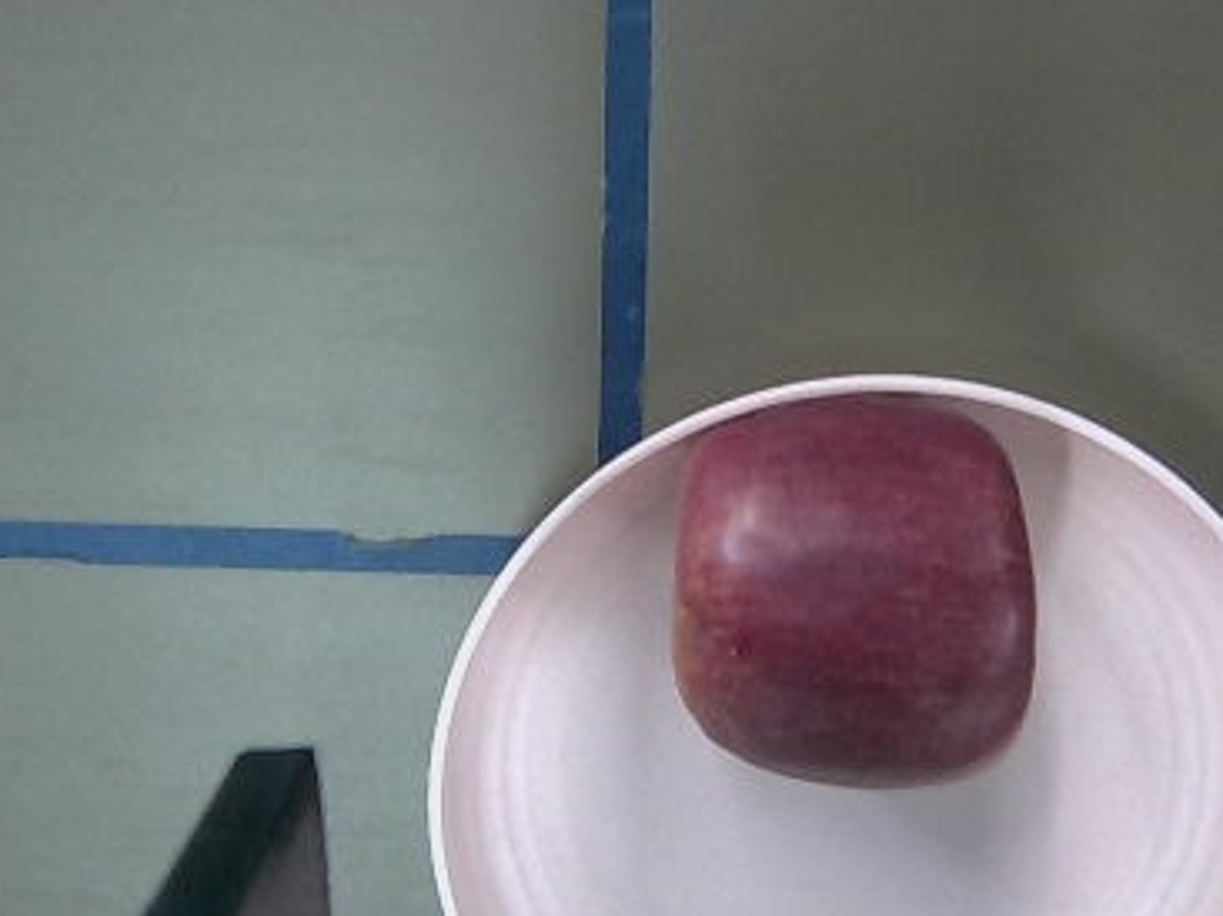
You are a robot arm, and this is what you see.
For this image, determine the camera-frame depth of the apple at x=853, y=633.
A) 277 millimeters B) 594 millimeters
A)

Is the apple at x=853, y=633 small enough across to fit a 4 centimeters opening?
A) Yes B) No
B)

